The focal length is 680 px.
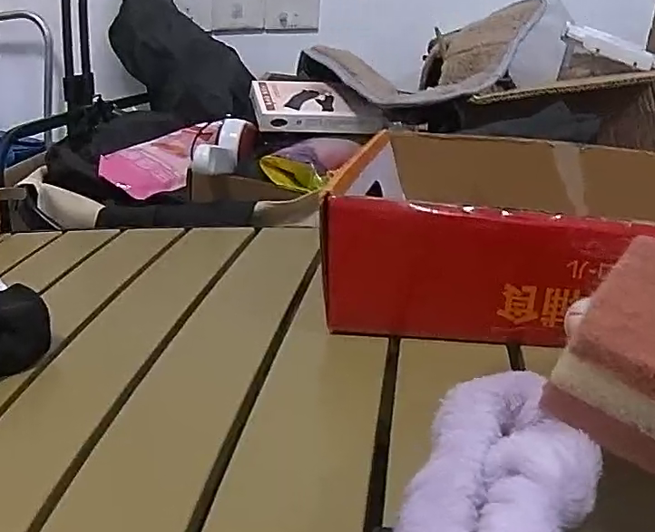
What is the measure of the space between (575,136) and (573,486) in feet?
1.55

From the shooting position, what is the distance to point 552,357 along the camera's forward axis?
31.8cm

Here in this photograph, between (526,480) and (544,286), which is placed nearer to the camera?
(526,480)

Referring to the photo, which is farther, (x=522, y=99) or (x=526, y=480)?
(x=522, y=99)

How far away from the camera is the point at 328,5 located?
103.3cm

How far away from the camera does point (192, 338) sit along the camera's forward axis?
0.35 meters

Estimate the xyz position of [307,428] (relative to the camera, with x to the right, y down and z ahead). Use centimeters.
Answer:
(-0.9, 6.5, 26.9)

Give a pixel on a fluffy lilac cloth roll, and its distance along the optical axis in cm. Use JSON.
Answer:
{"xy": [487, 514], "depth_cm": 13.3}

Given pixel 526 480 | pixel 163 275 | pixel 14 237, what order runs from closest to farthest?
pixel 526 480
pixel 163 275
pixel 14 237

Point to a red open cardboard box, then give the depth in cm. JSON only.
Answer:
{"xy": [564, 278], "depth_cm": 31.2}

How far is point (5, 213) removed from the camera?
0.67 m

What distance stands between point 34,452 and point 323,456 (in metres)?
0.12

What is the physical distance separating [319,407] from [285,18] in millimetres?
896

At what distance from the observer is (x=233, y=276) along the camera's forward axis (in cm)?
44.2

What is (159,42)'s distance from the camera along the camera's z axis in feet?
3.16

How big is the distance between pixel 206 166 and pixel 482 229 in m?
0.35

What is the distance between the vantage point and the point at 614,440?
161 millimetres

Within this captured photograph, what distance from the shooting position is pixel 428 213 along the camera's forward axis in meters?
0.32

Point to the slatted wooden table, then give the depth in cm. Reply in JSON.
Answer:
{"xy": [156, 405], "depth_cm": 28.9}

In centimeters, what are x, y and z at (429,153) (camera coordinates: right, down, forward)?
(7.9, -9.1, 53.7)
